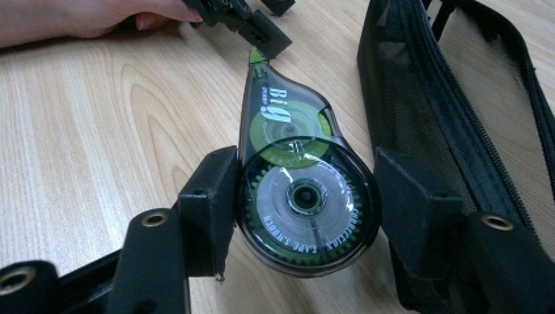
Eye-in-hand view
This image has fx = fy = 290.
**Question:** how far away is the surface at [88, 259] from the camera in this shot
**Answer:** About 0.146 m

**Question:** Can you tell how far the correction tape dispenser located at [297, 190] is from the camera?
**Answer:** About 0.091 m

**Question:** depth check: the surface at [354, 221] beyond the surface at [117, 191]? Write 1 for yes and 0 for no.
**Answer:** 0

**Question:** Report the depth value at the surface at [211, 54].
**Answer:** About 0.249 m

**Question:** The surface at [53, 21] is how far from the camera?
**Answer:** About 0.226 m

